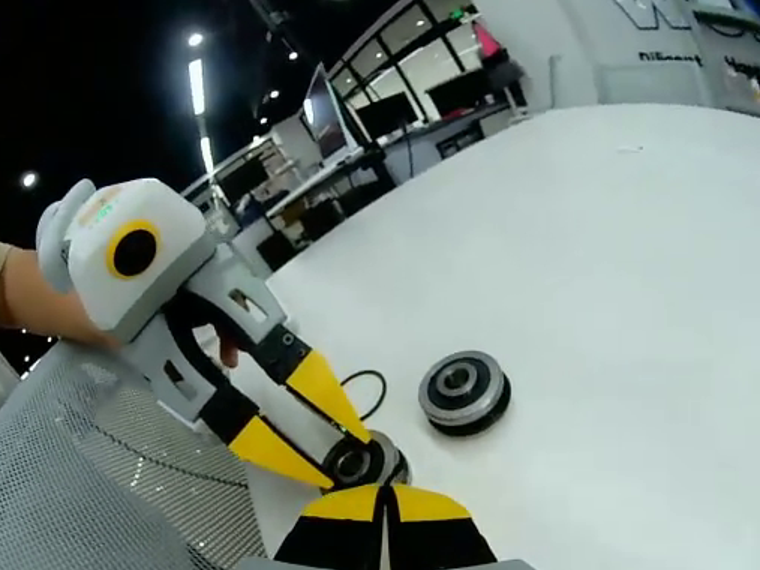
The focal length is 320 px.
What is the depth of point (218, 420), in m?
0.122
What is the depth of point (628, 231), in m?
0.187
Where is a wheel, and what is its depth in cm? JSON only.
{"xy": [465, 390], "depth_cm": 13.6}
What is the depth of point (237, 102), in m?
2.942
